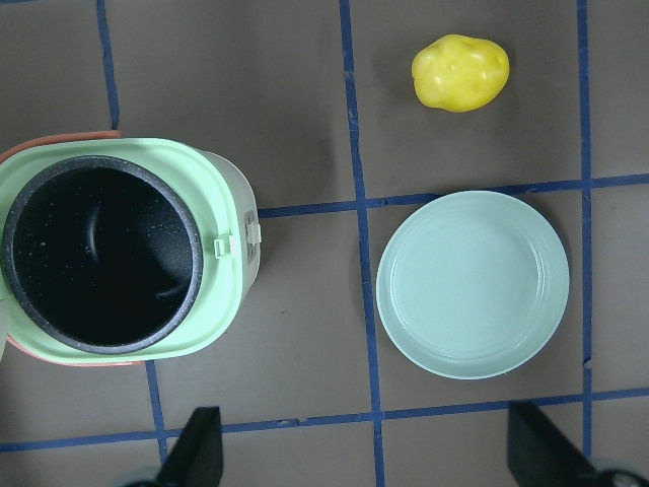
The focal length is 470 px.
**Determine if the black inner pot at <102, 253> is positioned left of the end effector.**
Yes

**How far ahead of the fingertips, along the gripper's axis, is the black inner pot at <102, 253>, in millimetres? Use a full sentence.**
To be level with the black inner pot at <102, 253>, the gripper must still advance 283 millimetres.

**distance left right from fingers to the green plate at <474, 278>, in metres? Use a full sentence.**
The left/right gap between the gripper fingers and the green plate at <474, 278> measures 0.145 metres to the right.

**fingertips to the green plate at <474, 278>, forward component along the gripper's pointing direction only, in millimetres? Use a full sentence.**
The green plate at <474, 278> lies ahead of the gripper tips, along the gripper axis, by 346 millimetres.

